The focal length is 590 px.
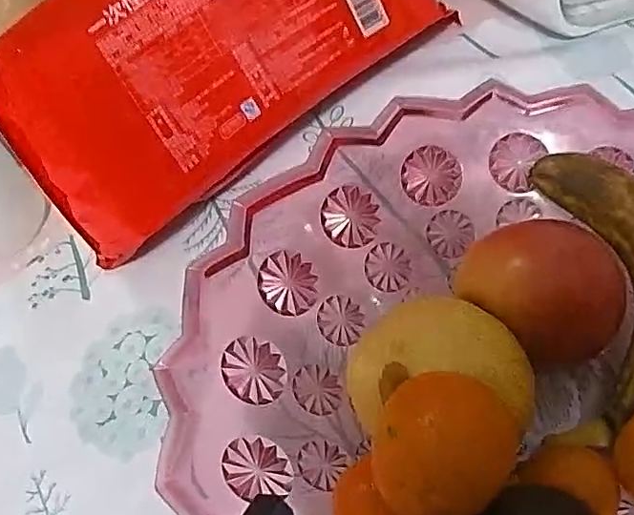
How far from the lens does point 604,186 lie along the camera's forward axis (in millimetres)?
224

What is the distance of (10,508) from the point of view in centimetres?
28.2

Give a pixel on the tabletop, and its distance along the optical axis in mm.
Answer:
(20,472), 293 mm

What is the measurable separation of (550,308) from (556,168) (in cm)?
7.2

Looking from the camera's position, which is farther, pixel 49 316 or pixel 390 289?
pixel 49 316

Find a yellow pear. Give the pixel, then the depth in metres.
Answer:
(440, 356), 0.193 metres

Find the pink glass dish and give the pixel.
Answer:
(240, 319)

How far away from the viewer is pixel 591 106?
9.76 inches

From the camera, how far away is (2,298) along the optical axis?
0.38 metres

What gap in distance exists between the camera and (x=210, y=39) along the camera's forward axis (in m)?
0.31

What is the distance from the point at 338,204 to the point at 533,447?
139 millimetres

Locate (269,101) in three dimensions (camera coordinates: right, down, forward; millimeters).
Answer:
(-31, -92, 339)

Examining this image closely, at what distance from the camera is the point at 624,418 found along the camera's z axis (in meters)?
0.20

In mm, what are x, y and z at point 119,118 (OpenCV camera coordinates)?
(-109, -76, 301)

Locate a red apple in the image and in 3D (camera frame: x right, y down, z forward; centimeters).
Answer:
[538,290], at (8.1, 1.1, 20.5)

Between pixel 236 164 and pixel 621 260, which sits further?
pixel 236 164

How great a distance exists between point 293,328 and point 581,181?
0.14 m

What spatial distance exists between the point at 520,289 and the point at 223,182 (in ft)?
0.67

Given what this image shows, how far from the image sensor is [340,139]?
266 millimetres

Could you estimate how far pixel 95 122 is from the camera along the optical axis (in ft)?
0.97

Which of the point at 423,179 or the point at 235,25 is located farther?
the point at 235,25
